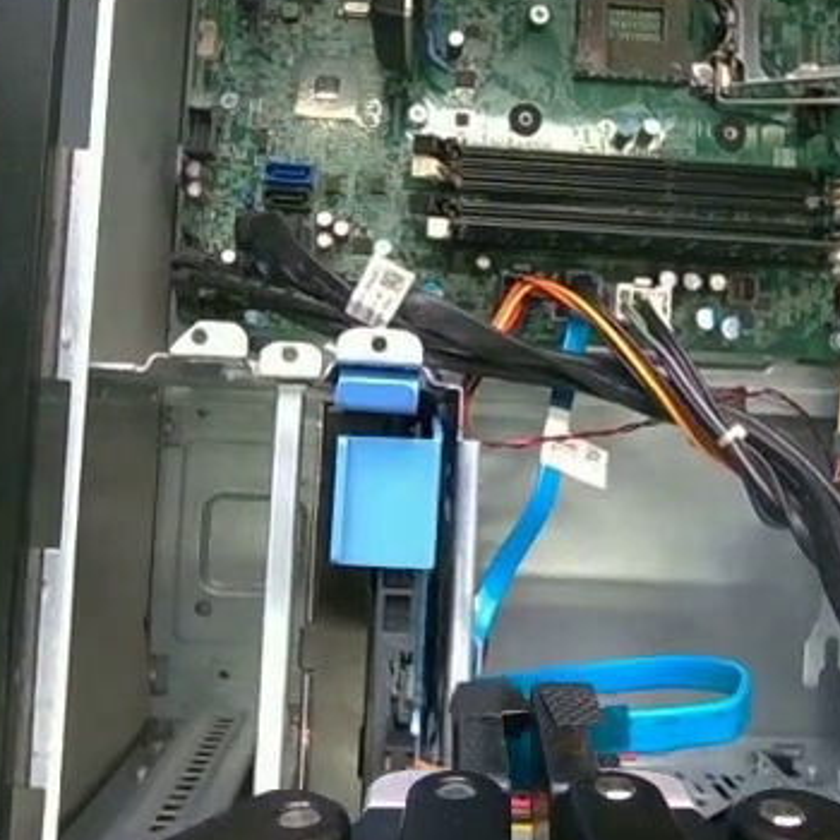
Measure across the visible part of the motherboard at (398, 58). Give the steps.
Actual size ≈ 19.5 cm
Endpoints: (192, 54), (740, 65)
Apparent size = sqrt((740 - 192)^2 + (65 - 54)^2) = 548 px
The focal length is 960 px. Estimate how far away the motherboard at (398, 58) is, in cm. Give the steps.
Depth = focal length * actual size / apparent size = 960 * 19.5 / 548 = 34.2 cm
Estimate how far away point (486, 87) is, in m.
0.342
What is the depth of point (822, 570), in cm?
25.1
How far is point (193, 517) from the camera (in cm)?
34.1
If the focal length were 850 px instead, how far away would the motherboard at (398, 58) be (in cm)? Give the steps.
Depth = focal length * actual size / apparent size = 850 * 19.5 / 548 = 30.2 cm
